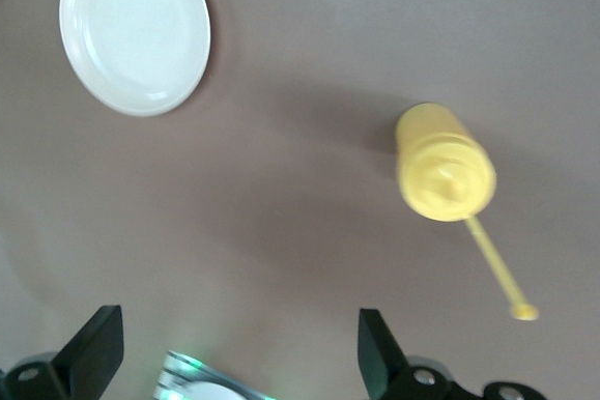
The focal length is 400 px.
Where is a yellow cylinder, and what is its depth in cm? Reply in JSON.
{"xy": [447, 176], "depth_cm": 28.0}
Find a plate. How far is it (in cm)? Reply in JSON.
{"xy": [134, 12], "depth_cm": 47.7}
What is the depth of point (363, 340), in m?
0.141
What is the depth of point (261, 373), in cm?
61.6
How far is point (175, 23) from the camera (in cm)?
46.8
